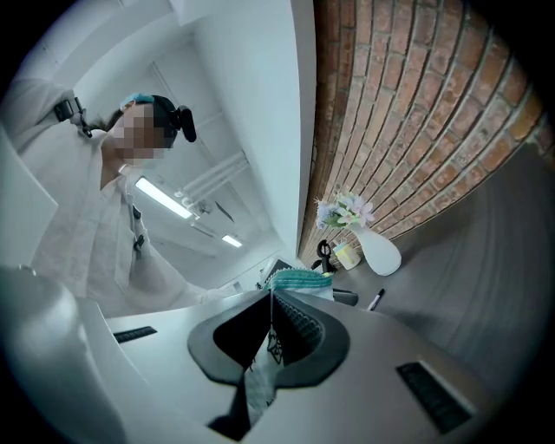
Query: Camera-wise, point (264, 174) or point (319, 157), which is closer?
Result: Point (319, 157).
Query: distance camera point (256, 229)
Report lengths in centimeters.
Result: 507 cm.
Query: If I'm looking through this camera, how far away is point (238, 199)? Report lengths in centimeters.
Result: 324 cm.
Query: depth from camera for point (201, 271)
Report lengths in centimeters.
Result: 528 cm.
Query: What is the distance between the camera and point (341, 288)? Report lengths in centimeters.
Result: 55 cm.
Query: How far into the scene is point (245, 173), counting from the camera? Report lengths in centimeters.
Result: 268 cm.
